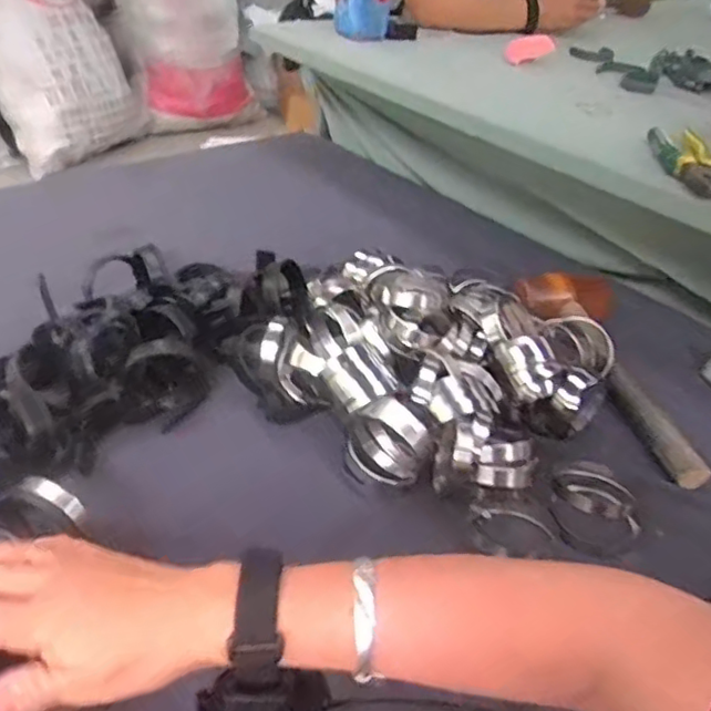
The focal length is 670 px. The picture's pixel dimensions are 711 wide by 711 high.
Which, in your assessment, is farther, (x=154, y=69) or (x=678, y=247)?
(x=154, y=69)

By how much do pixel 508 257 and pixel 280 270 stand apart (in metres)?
0.397

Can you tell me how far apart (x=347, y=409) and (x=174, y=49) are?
2.060 meters

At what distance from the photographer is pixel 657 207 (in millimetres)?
674

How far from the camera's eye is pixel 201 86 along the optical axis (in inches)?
91.90

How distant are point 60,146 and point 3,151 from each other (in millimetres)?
179

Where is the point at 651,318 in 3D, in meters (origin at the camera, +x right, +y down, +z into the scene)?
(0.370, -0.046, 0.838)

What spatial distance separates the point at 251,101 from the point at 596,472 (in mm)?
2256

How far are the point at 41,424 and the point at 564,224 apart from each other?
0.720m

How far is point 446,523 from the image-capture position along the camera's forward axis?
1.832 ft

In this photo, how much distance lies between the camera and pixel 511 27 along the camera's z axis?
1.189 m

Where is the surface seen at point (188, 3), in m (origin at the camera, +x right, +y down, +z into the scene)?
(-0.544, -1.147, 2.148)

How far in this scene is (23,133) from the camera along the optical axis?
2.026 meters

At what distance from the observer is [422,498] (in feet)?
1.850

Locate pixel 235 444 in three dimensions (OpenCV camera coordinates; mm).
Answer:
(-108, 80, 604)

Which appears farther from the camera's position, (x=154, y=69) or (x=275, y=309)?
(x=154, y=69)

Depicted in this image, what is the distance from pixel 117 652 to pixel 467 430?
0.312 m

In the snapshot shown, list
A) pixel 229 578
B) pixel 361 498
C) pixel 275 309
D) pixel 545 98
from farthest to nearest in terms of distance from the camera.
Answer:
1. pixel 545 98
2. pixel 275 309
3. pixel 361 498
4. pixel 229 578

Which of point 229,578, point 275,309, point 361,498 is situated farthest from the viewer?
point 275,309

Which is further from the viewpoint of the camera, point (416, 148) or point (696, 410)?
point (416, 148)

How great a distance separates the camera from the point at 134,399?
23.54 inches

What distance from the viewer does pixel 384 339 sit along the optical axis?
629 millimetres

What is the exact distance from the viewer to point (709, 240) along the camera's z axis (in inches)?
25.91
